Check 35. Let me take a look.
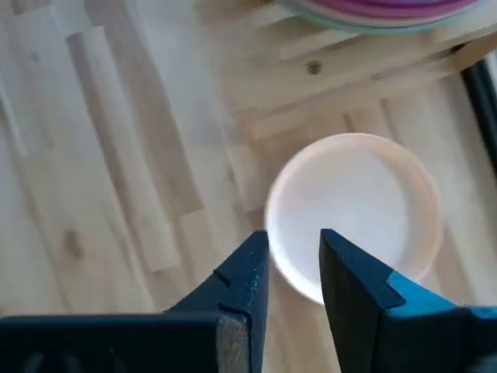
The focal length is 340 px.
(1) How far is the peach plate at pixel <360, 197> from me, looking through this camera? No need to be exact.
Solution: Roughly 37 centimeters.
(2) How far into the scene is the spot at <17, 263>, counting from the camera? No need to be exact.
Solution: 38 centimeters.
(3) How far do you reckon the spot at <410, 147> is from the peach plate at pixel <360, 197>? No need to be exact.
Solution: approx 8 centimeters
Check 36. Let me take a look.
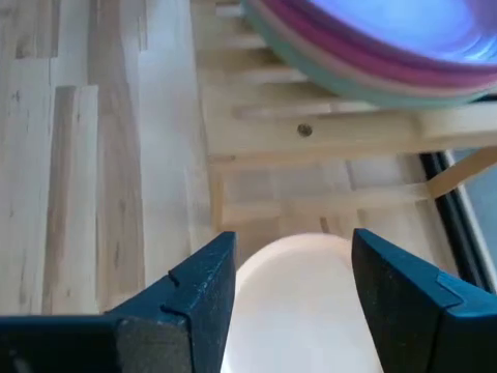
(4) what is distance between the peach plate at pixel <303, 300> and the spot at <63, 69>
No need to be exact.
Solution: They're about 37 centimeters apart.
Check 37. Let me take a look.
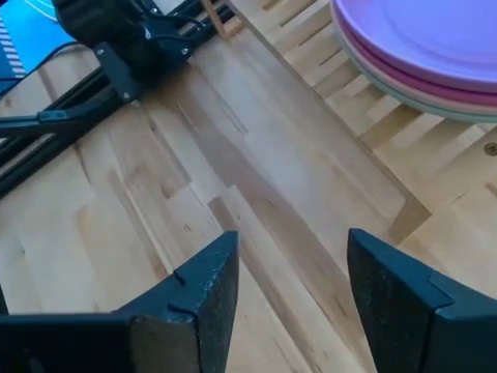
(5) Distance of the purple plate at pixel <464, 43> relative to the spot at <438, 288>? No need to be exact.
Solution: I get 18 centimeters.
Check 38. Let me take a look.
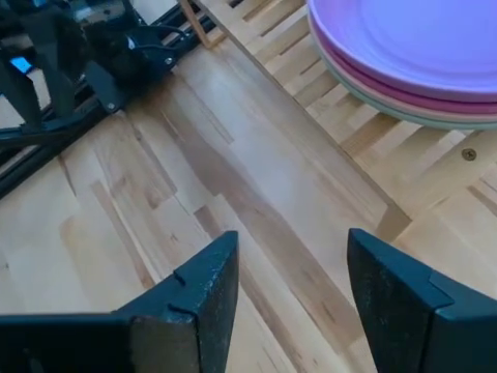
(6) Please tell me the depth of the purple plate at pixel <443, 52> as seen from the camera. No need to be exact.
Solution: Depth: 19 centimeters.
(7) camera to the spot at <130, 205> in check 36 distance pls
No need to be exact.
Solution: About 34 centimeters from the camera.
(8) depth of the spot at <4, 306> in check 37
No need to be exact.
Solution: Depth: 48 centimeters.
